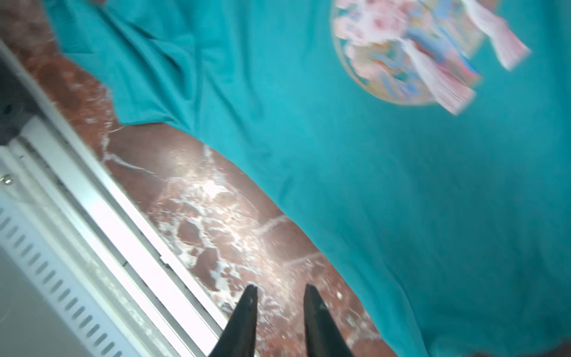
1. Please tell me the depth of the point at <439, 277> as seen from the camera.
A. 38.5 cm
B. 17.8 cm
B.
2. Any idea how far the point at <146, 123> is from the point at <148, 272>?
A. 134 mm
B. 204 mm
A.
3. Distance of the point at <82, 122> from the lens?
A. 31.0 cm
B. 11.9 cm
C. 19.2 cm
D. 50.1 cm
C.
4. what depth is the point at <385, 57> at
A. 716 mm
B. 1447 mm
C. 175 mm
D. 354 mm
C.
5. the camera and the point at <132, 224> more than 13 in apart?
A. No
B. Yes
A.
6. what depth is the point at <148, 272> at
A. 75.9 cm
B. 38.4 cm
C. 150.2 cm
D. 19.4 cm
D.
